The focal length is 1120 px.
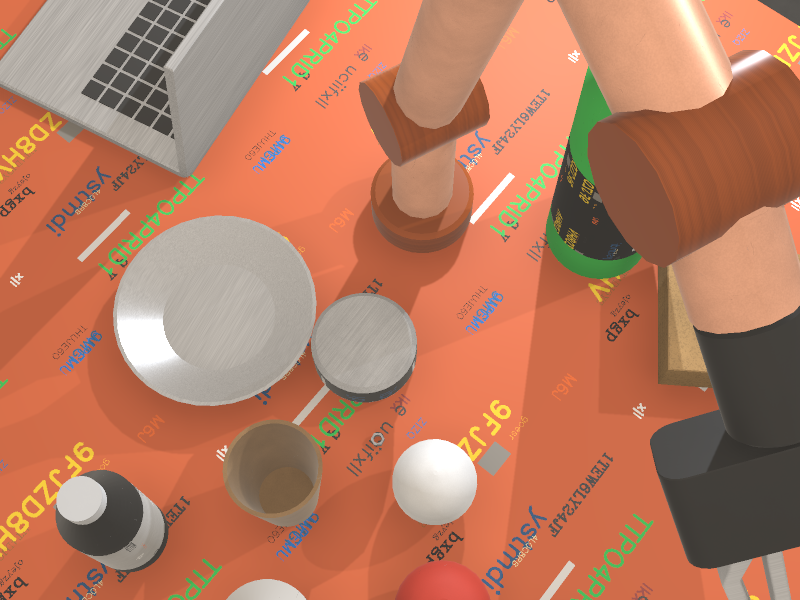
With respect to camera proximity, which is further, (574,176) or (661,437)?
(574,176)

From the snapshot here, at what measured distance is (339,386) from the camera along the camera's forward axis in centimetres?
88.0

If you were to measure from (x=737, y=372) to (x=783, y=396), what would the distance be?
22 mm

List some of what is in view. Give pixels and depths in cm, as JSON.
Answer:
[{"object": "ball", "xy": [434, 482], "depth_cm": 82.0}, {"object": "plate", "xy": [214, 310], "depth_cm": 93.4}]

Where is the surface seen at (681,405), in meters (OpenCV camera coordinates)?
(0.228, 0.086, 0.905)

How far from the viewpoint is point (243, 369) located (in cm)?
91.2

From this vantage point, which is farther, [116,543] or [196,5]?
[196,5]

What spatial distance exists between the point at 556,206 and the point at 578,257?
0.165 ft

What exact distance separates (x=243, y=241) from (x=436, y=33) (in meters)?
0.371

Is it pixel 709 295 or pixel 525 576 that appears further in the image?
pixel 525 576

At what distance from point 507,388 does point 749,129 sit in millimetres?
499

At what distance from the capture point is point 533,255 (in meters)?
0.953

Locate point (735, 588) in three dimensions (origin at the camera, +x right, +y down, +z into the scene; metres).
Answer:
(0.160, 0.138, 0.533)

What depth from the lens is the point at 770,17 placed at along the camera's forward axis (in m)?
1.037

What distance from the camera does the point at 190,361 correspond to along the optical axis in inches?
36.15

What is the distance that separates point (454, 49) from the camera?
24.67 inches

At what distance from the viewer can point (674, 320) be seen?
0.888 meters

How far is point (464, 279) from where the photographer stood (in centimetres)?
94.6
